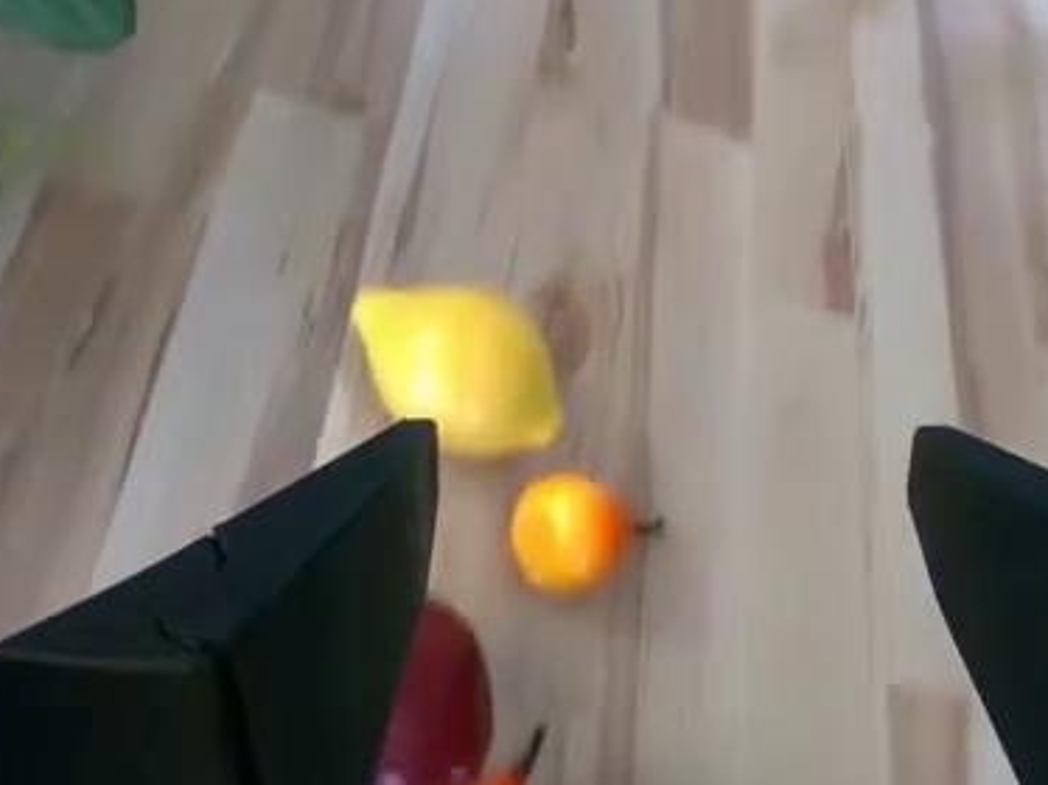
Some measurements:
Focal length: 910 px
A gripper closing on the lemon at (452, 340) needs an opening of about two inches.
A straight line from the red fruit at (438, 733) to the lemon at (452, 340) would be four inches long.
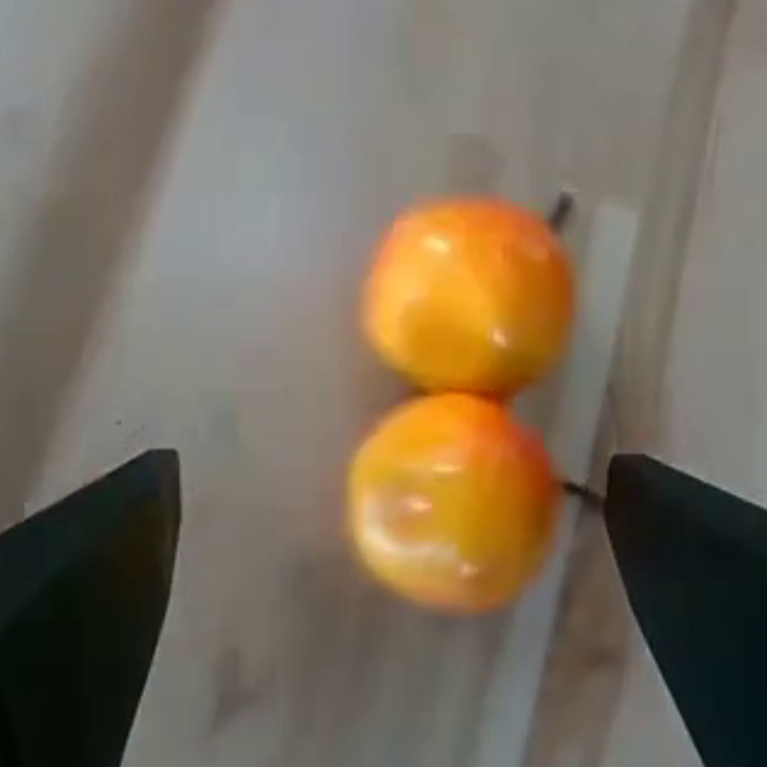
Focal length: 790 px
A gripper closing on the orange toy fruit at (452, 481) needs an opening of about one inch.
